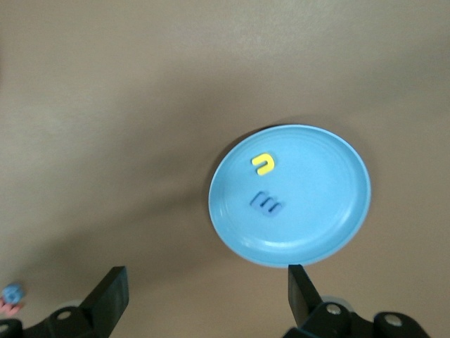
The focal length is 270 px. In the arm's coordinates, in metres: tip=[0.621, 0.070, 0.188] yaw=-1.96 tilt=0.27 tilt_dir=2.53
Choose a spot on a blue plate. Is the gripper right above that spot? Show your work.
Blue plate: at (290, 201)
Spot straight below the gripper: (224, 166)
Offset right in the picture ≈ 0.083 m
Offset up in the picture ≈ -0.055 m
Picture right, in the arm's axes = (cos(yaw), sin(yaw)) = (cos(-1.96), sin(-1.96)) = (-0.379, -0.925)
Picture up, in the arm's axes = (-sin(yaw), cos(yaw)) = (0.925, -0.379)
Move = offset right · picture right + offset up · picture up = 0.083 · (-0.379, -0.925) + (-0.055) · (0.925, -0.379) = (-0.082, -0.056) m
Goal = tip + move = (0.621, 0.070) + (-0.082, -0.056) = (0.539, 0.014) m
Length of the move = √((-0.082)² + (-0.056)²) = 0.099 m
Lined up (within 0.02 m)? 0.099 ≥ 0.02, so no
